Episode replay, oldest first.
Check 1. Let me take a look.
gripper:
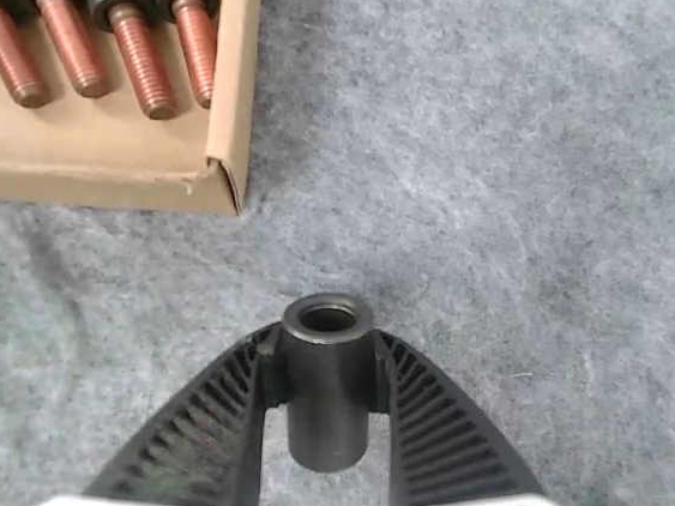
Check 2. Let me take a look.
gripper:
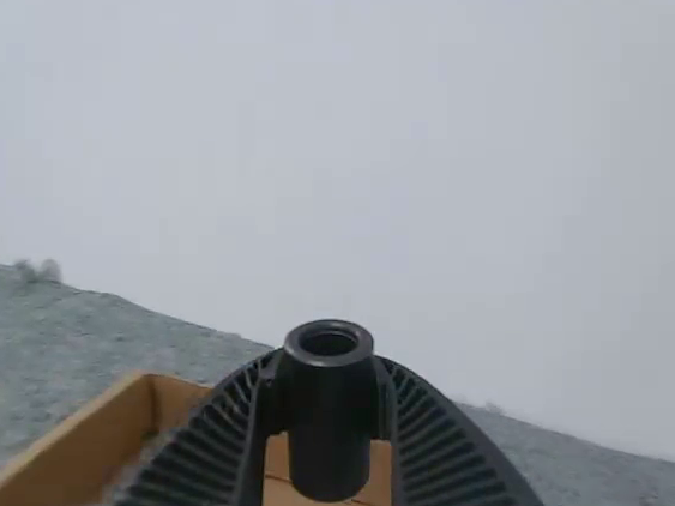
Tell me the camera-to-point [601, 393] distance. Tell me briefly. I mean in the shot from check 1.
It's roughly 0.149 metres from the lens.
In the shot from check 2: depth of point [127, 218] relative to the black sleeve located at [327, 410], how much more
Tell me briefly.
0.324 metres, approximately.
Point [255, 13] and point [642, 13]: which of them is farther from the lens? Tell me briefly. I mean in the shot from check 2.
Point [255, 13] is farther.
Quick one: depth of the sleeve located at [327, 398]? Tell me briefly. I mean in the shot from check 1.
The depth is 0.116 metres.
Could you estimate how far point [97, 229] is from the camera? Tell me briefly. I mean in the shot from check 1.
I'd estimate 0.160 metres.
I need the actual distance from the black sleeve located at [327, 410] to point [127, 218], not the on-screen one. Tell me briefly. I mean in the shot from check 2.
Just about 0.367 metres.
